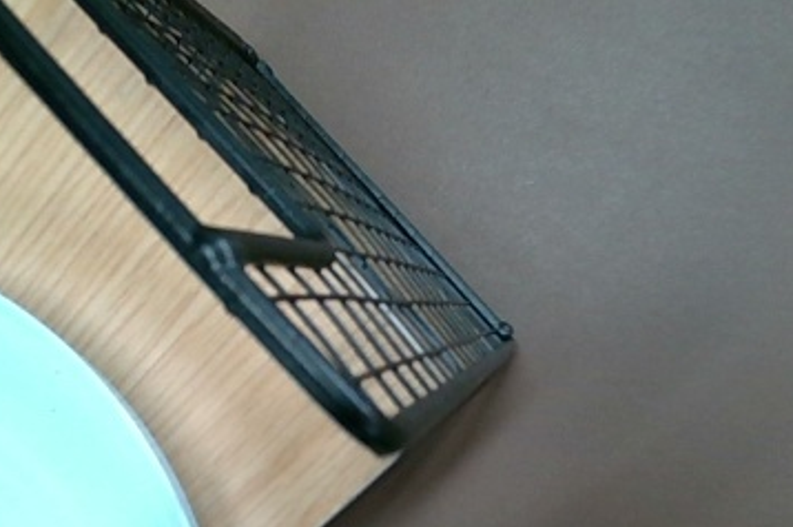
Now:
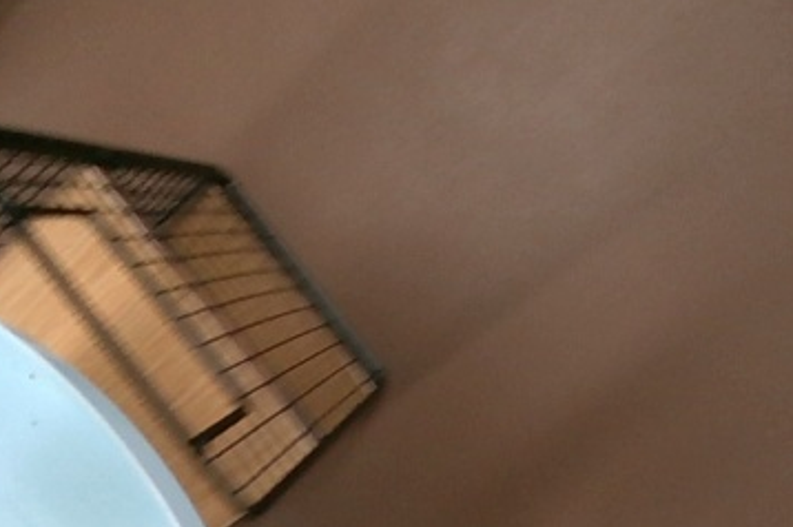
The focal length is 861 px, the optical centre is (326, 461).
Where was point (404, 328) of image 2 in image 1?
[529, 259]
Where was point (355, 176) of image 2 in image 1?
[441, 34]
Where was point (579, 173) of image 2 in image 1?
out of view
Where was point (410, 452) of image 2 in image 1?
[549, 452]
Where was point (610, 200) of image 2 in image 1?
out of view
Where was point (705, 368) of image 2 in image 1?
out of view
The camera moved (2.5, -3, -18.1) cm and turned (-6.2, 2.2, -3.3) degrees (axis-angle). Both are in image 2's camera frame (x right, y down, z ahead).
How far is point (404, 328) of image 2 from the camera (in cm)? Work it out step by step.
In image 1: (529, 259)
Lens distortion: small
With the camera's turn undone = (529, 259) rotated by (6.2, -2.2, 3.3) degrees = (514, 172)
Parallax in y = 172 - 328 = -156 px
Pixels from centre = 172 - 461 = -289 px
Depth = (focal length × move down - pixels from centre × move ahead) / parallax = (861 × (-3) - (-289) × (-18.1)) / (-156) = (-2583 - 5230.9) / (-156) = -7813.9 / (-156) = 50.1 cm
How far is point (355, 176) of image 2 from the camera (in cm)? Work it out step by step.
In image 1: (441, 34)
Lens distortion: small
With the camera's turn undone = (441, 34) rotated by (6.2, -2.2, 3.3) degrees = (442, -79)
Parallax in y = -79 - 176 = -255 px
Pixels from centre = -79 - 461 = -540 px
Depth = (focal length × move down - pixels from centre × move ahead) / parallax = (861 × (-3) - (-540) × (-18.1)) / (-255) = (-2583 - 9774) / (-255) = -12357 / (-255) = 48.5 cm
